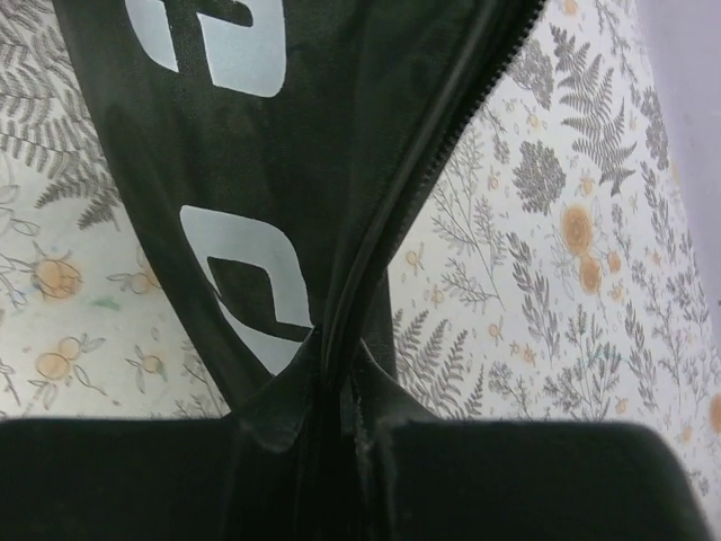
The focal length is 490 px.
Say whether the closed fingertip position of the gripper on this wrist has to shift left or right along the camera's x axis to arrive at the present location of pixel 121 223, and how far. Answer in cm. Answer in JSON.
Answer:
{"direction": "left", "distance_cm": 10.6}

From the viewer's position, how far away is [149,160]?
6.90 inches

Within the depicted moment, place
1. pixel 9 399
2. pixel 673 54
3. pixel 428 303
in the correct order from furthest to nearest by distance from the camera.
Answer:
pixel 673 54
pixel 428 303
pixel 9 399

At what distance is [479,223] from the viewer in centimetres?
35.3

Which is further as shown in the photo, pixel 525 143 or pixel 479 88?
pixel 525 143

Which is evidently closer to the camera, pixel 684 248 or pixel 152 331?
pixel 152 331

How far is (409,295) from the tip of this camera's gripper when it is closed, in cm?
17.2

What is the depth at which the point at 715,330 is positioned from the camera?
1.748ft

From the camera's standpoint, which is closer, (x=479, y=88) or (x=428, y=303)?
(x=479, y=88)

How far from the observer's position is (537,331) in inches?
14.96

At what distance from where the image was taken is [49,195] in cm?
21.0

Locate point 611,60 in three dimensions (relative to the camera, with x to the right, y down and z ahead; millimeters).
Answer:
(228, -192, 455)

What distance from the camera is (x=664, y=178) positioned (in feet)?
1.615

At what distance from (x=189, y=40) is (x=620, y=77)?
44.5cm

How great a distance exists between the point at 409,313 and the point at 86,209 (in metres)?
0.194

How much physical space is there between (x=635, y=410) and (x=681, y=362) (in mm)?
89

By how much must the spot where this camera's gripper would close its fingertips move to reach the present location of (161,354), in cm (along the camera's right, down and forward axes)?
(-8.9, 2.1, 8.3)

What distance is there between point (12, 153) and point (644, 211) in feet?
1.632

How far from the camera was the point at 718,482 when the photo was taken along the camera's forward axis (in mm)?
516

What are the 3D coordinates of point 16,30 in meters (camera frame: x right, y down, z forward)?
(-0.152, -0.106, 0.207)

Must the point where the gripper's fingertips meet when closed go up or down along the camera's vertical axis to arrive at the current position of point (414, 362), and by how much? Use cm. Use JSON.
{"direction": "down", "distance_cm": 3.9}

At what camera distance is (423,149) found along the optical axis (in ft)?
0.297

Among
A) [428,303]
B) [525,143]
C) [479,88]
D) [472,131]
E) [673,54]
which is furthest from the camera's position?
[673,54]

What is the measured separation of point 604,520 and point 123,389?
234 millimetres

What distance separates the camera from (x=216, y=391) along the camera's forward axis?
0.246 m

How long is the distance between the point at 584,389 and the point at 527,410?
0.228 ft

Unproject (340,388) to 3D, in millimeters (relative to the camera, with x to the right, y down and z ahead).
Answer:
(-4, 23, 94)
